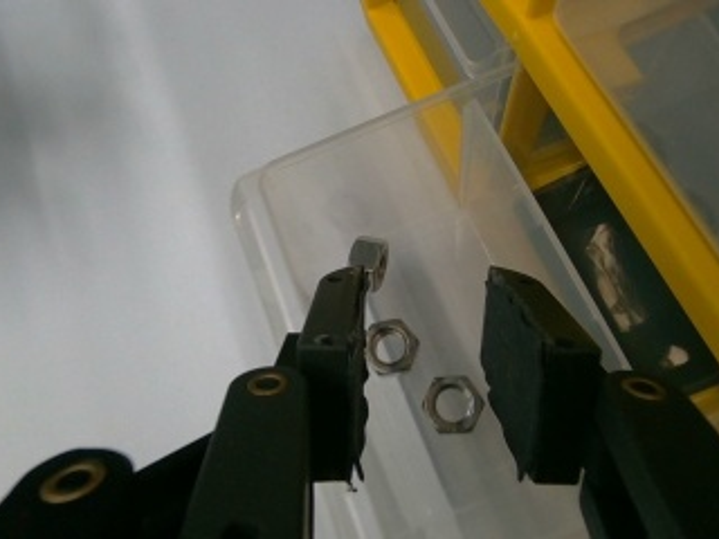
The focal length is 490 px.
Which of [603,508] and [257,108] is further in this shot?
[257,108]

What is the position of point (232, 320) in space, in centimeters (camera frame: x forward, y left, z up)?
(24.0, 6.2, -2.5)

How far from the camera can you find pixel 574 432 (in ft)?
0.239

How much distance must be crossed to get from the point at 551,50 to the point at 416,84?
0.121m

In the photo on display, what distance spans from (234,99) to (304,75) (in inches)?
1.67

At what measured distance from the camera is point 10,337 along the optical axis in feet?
0.830

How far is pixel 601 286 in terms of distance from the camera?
0.727ft

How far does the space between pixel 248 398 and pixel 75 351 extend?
0.221 metres

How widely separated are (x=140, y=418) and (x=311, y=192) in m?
0.145

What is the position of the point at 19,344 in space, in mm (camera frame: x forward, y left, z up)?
(251, 172, -38)

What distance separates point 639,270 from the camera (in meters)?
0.221

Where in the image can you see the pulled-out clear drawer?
(284, 212)

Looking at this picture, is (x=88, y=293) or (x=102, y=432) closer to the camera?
(x=102, y=432)

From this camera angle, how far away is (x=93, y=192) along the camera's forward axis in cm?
27.5

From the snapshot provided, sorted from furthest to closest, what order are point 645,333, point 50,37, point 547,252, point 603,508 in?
point 50,37 > point 645,333 > point 547,252 > point 603,508

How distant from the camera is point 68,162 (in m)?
0.283

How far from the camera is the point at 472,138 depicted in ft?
0.527

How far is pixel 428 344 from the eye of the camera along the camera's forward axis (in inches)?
8.82
